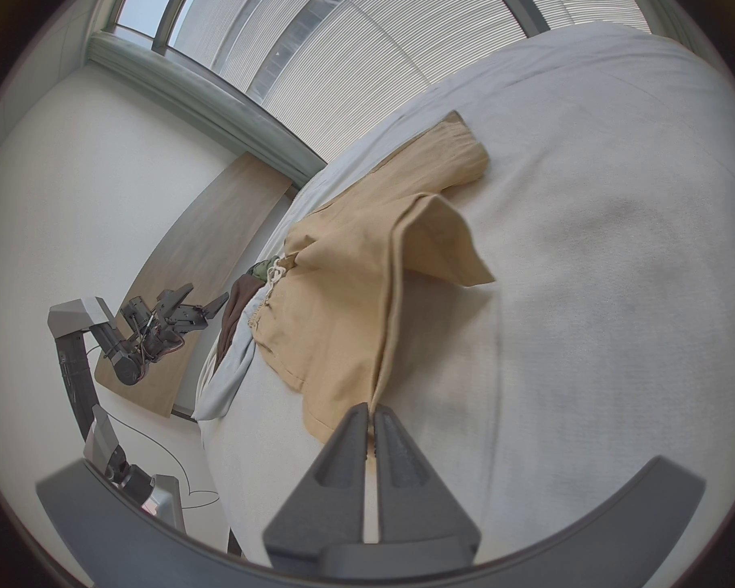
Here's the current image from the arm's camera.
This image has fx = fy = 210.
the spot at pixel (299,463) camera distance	16.0 centimetres
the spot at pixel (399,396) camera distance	13.0 centimetres
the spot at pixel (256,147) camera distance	104.3 centimetres
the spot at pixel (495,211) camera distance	14.2 centimetres
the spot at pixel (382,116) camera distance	90.8 centimetres
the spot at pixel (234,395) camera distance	37.5 centimetres
